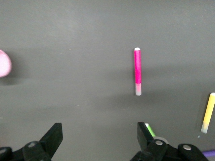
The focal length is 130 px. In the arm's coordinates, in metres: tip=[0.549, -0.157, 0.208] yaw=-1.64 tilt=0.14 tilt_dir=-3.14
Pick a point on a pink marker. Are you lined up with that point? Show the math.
Pink marker: pixel (137, 71)
Going straight down, the gripper lands at: (104, 86)
Offset right in the picture ~ 0.093 m
Offset up in the picture ~ 0.043 m
Picture right, in the arm's axes = (cos(yaw), sin(yaw)) = (cos(-1.64), sin(-1.64)) = (-0.069, -0.998)
Picture up, in the arm's axes = (-sin(yaw), cos(yaw)) = (0.998, -0.069)
Move = offset right * picture right + offset up * picture up = 0.093 * (-0.069, -0.998) + 0.043 * (0.998, -0.069) = (0.036, -0.096) m
Target = tip + move = (0.549, -0.157) + (0.036, -0.096) = (0.585, -0.253) m
Length of the move = sqrt(0.036**2 + (-0.096)**2) = 0.103 m
Lined up (within 0.02 m)? 0.103 >= 0.02, so no
